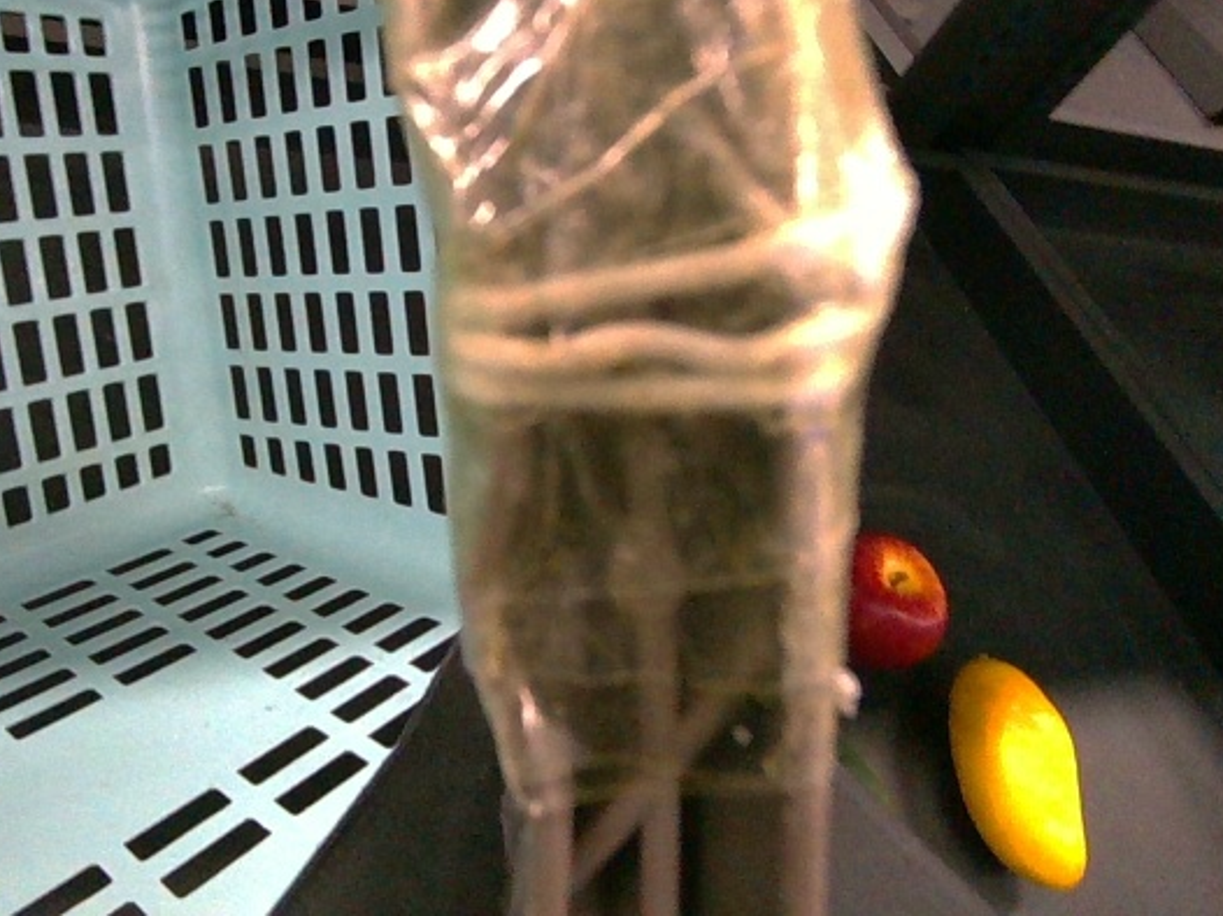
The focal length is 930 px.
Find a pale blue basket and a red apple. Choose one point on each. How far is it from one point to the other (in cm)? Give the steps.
Pale blue basket: at (101, 607), depth ~ 30.6 cm
Red apple: at (896, 603), depth ~ 54.6 cm
Difference in the image plane ~ 37.5 cm
Depth difference = 54.6 - 30.6 = 24.0 cm
Distance = sqrt(difference in the image plane**2 + depth difference**2) = sqrt(37.5**2 + 24.0**2) = 44.5 cm
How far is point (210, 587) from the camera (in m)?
0.316
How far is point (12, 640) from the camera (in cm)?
29.3
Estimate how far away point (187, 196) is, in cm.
33.7
